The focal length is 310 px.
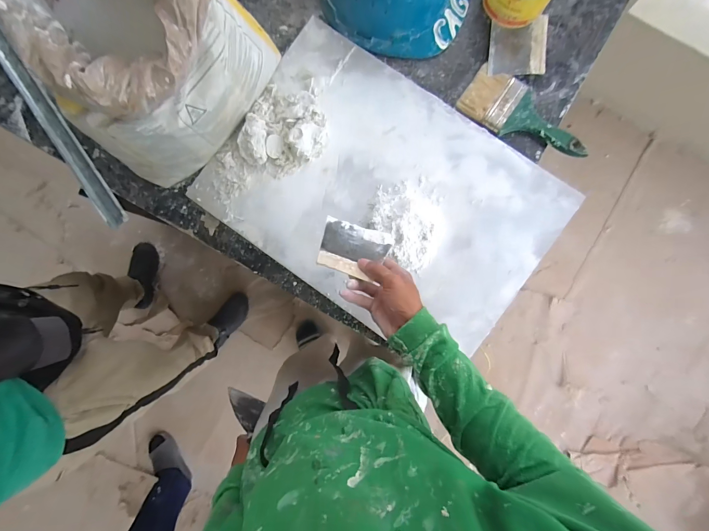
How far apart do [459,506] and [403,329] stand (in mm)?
182

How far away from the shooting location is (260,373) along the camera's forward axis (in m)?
1.353

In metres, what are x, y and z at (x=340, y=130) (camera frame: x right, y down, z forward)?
(-0.026, -0.249, 0.572)

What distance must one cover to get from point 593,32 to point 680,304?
1.319m

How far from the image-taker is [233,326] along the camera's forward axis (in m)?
1.368

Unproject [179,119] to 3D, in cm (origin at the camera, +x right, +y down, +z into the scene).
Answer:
(-24.9, -20.8, 44.1)

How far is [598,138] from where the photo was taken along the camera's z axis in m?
1.375

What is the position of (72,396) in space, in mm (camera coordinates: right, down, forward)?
(-479, 223, 525)

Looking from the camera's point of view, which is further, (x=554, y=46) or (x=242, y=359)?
(x=242, y=359)

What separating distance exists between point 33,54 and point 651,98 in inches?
73.04

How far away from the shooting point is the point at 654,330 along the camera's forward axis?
1315 mm

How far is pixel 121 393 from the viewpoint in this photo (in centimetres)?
61.4

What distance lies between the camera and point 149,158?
513 millimetres

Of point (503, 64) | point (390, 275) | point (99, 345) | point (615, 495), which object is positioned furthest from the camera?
point (615, 495)

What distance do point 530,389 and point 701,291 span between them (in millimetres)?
812

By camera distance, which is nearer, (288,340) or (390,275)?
(390,275)

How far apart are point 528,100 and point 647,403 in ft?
4.825

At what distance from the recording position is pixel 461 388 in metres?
0.360

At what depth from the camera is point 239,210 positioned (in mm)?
579

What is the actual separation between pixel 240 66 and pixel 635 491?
6.712 feet

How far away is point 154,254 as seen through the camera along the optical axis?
1.375 m

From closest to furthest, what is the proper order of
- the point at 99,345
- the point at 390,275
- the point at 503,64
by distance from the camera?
the point at 390,275
the point at 503,64
the point at 99,345

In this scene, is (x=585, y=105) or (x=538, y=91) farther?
(x=585, y=105)
